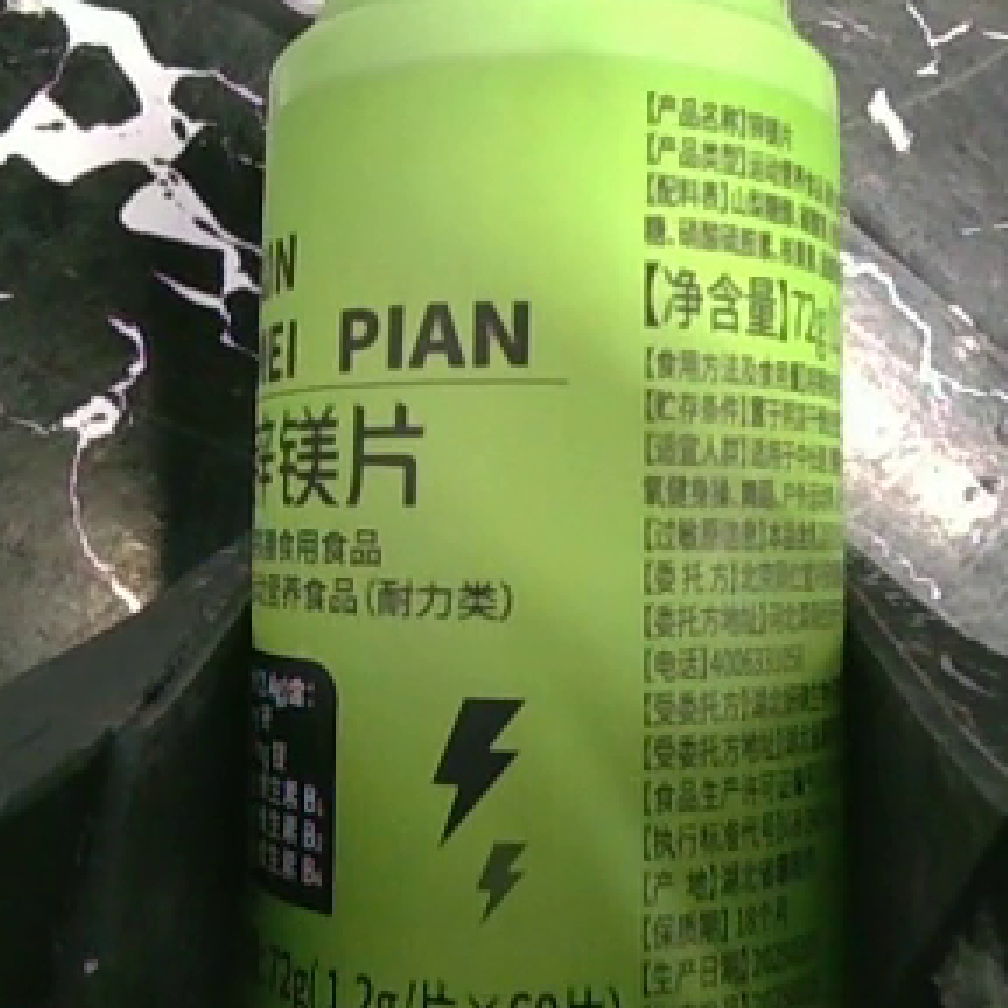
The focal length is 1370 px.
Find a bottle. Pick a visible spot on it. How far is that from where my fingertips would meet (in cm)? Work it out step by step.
Where the fingertips would meet: pixel (547, 550), depth ≈ 14.9 cm
Bottle: pixel (547, 883), depth ≈ 9.1 cm
Forward = object depth − fingertip depth = 9.1 − 14.9 = -5.8 cm
Right of the fingertips ≈ 0.1 cm
Down from the fingertips ≈ 1.5 cm
Total distance = √(forward² + right² + down²) = √((-5.8)² + 0.1² + 1.5²) = 6.0 cm
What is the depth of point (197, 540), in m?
0.172
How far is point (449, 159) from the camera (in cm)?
9.6
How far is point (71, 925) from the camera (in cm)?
7.5
